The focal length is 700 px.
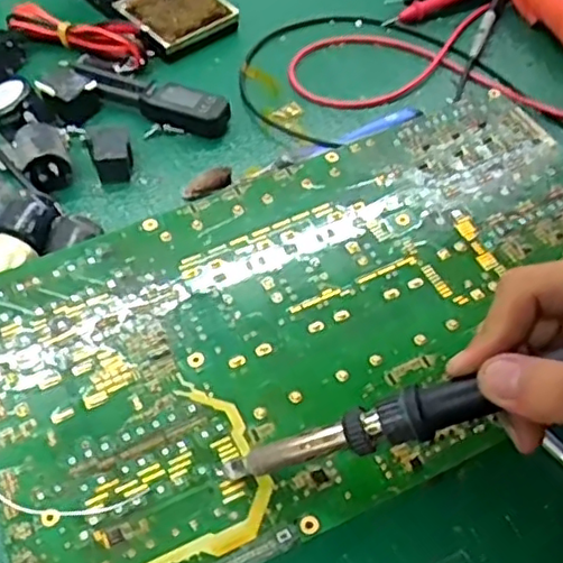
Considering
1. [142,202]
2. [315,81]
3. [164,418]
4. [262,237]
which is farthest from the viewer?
[315,81]

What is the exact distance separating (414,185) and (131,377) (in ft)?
0.610

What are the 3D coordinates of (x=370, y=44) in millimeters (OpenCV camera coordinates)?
(69, -181, 560)

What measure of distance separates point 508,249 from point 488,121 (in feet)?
0.324

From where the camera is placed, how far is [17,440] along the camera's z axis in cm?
30.8

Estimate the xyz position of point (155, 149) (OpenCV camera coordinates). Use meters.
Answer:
(-0.084, -0.087, 0.483)

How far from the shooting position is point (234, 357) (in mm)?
331

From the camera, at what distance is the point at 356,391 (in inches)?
12.52

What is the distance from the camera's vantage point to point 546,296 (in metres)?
0.250

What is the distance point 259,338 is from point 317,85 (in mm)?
268

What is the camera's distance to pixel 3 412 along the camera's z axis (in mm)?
316

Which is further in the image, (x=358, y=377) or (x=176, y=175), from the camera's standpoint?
(x=176, y=175)

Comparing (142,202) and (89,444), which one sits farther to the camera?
(142,202)

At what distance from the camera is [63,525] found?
283 millimetres

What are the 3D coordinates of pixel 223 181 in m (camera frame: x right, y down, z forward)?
(-0.035, -0.061, 0.441)

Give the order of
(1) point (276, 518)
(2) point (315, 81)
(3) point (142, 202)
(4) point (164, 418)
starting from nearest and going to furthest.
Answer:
1. (1) point (276, 518)
2. (4) point (164, 418)
3. (3) point (142, 202)
4. (2) point (315, 81)

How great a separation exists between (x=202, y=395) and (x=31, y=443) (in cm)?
7.7

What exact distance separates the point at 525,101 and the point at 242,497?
369mm

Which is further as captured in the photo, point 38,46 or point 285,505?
point 38,46

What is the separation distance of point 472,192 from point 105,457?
0.236 metres

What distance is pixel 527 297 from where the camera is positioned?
250 mm

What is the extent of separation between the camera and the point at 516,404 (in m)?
0.240

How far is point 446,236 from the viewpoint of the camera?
370mm
